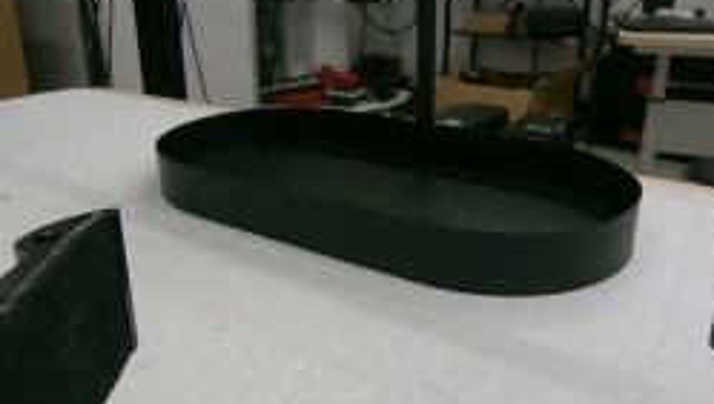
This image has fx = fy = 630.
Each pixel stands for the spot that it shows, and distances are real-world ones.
point-to-point distance the point at (425, 21)–the point at (205, 207)	17.4 cm.
line length the point at (508, 299) to the point at (394, 242)	5.6 cm.
camera depth of the point at (402, 244)	27.9 cm.
straight-line distance the point at (402, 244) to the point at (494, 159)	15.1 cm.
more remote of the point at (205, 207) and the point at (394, 242)	The point at (205, 207).
the point at (508, 299) or the point at (400, 204) farther away	The point at (400, 204).
depth reading for the point at (494, 159)	40.5 cm.
